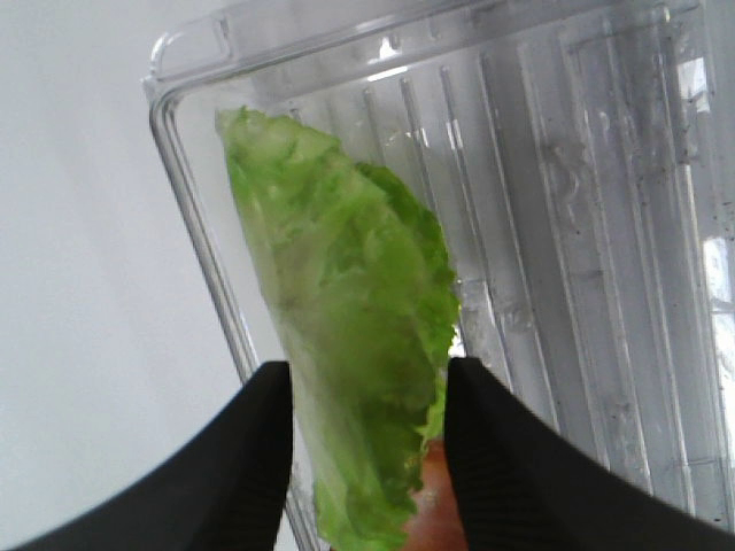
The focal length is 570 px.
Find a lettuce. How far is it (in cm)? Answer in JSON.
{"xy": [356, 278], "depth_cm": 11.3}
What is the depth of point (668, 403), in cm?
17.2
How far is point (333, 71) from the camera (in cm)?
16.3
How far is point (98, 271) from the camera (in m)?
0.195
